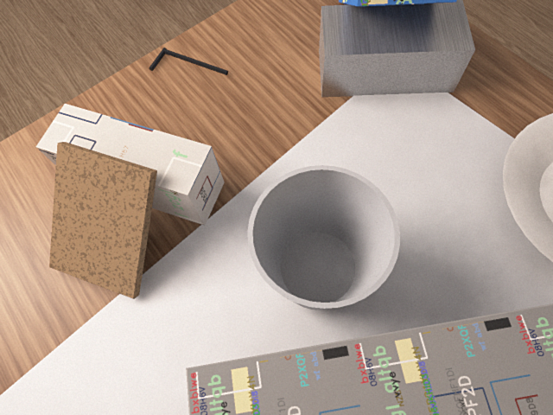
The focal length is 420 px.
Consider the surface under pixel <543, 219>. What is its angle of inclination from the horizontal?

27°.

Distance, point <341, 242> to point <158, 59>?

0.245 metres.

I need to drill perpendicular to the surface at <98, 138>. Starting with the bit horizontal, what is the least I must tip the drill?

90°.

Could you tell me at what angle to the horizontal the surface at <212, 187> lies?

90°.

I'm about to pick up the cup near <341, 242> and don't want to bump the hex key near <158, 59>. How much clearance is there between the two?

0.167 metres.

